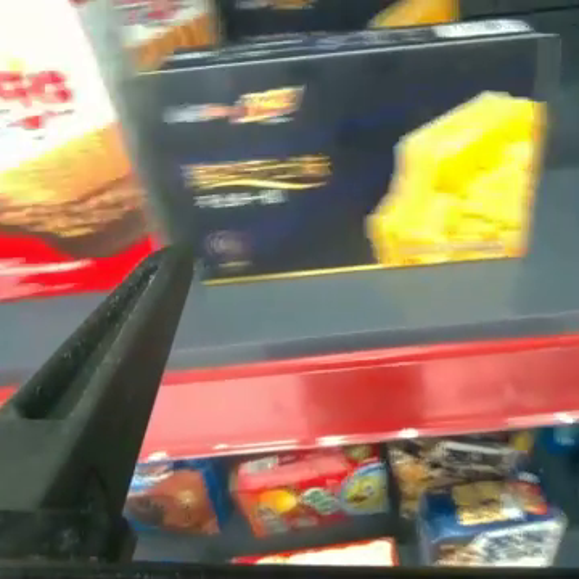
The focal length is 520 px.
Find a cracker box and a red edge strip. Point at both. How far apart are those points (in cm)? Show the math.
Cracker box: pixel (344, 176), depth ≈ 22.6 cm
Red edge strip: pixel (415, 391), depth ≈ 22.0 cm
Offset in the image plane ≈ 9.7 cm
Depth offset = 22.6 - 22.0 = 0.6 cm
Straight-line distance = √(offset in the image plane² + depth offset²) = √(9.7² + 0.6²) = 9.7 cm
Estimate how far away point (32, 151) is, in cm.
20.3
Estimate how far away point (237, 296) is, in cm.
24.9
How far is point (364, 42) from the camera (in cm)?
20.4
